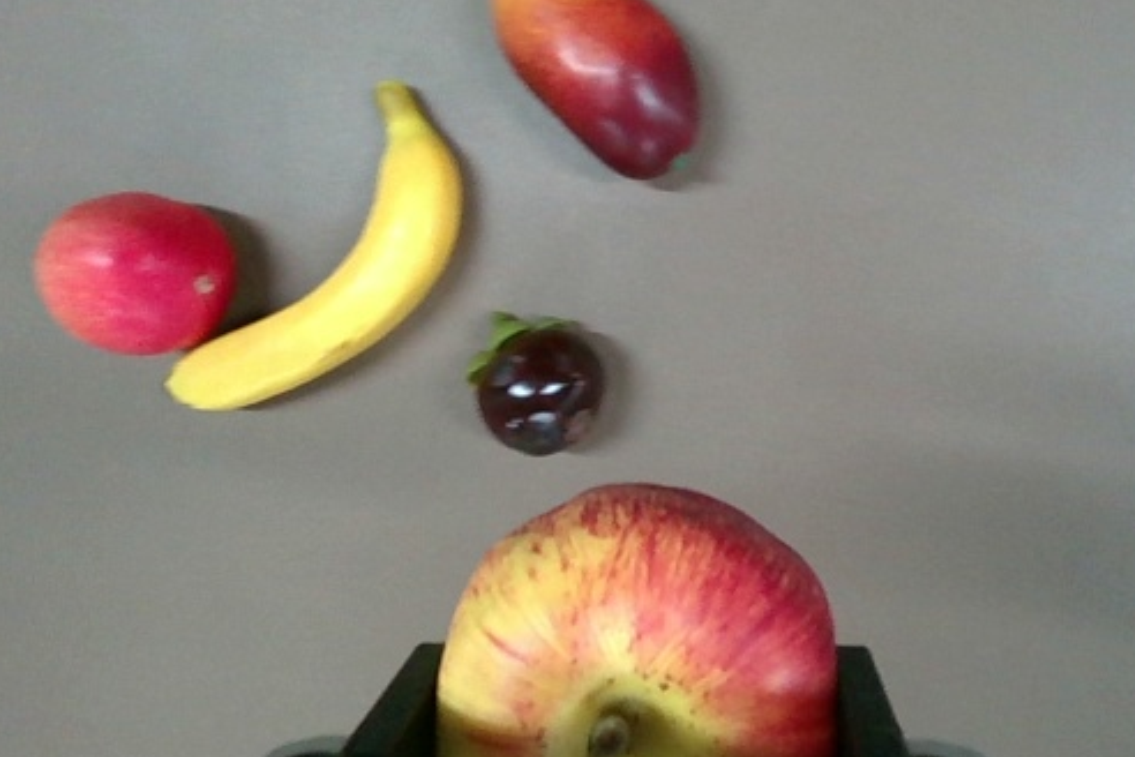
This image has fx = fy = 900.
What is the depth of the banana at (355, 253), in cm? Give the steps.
True size: about 16.0 cm
Opposite edges: (246, 404), (440, 137)
Apparent size = sqrt((440 - 246)^2 + (404 - 137)^2) = 330 px
Distance from the camera = focal length * true size / apparent size = 900 * 16.0 / 330 = 43.6 cm
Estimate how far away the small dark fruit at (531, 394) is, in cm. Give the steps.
True size: about 6.3 cm
Opposite edges: (509, 447), (563, 322)
Apparent size = sqrt((563 - 509)^2 + (447 - 322)^2) = 136 px
Distance from the camera = focal length * true size / apparent size = 900 * 6.3 / 136 = 41.7 cm
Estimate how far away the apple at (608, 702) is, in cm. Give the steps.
True size: about 6.1 cm
Opposite edges: (439, 702), (833, 702)
Apparent size = 833 - 439 = 394 px
Distance from the camera = focal length * true size / apparent size = 900 * 6.1 / 394 = 13.9 cm
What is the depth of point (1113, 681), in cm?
45.1
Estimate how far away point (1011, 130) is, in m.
0.416
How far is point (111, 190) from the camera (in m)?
0.452
